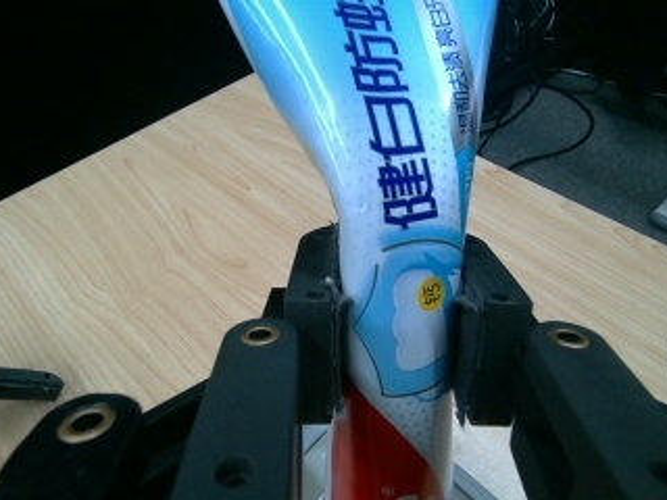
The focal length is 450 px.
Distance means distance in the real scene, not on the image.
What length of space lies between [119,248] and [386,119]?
36.6 centimetres

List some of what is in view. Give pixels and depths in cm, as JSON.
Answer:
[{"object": "toothpaste tube", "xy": [401, 209], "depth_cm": 8.1}]

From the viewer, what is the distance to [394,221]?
0.08m

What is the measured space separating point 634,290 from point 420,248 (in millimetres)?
312

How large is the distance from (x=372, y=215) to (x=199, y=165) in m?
0.41

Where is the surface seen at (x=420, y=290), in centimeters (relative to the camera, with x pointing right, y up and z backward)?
(1.6, -0.7, -8.2)

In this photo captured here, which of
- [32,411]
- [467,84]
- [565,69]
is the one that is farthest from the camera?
[565,69]

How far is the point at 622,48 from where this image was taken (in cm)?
131.2

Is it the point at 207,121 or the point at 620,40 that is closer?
the point at 207,121

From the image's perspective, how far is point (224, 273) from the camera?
363 millimetres

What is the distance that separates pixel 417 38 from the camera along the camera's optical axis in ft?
0.27

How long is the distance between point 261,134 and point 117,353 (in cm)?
26.1

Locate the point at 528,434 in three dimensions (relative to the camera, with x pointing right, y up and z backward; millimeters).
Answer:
(31, -29, -70)

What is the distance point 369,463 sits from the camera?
8.7cm

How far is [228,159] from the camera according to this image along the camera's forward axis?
45.8 cm

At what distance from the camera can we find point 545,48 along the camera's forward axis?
1551 millimetres

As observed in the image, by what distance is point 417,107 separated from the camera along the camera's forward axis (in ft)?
0.27

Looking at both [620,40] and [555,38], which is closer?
[620,40]
